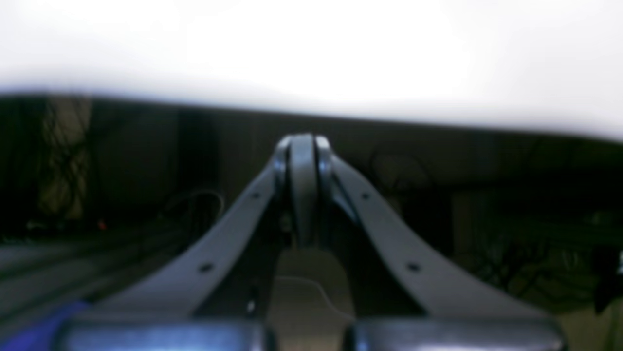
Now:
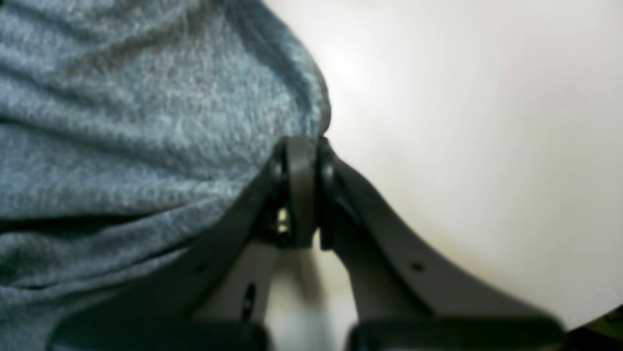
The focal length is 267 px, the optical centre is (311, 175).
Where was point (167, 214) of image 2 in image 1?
out of view
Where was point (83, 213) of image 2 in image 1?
out of view
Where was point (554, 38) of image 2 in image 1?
out of view
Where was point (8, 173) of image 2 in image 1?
out of view
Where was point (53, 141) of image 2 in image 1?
out of view
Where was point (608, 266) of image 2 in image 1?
out of view
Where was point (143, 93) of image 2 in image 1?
out of view
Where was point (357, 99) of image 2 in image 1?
out of view
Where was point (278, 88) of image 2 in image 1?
out of view
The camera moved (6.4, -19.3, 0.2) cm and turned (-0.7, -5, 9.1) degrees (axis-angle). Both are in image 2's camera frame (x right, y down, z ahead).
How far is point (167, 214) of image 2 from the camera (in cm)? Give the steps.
Same point in image 1: out of view, so can't triangulate
Estimated depth ≈ 13.7 cm
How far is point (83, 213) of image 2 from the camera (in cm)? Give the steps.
Same point in image 1: out of view, so can't triangulate
Estimated depth ≈ 13.3 cm
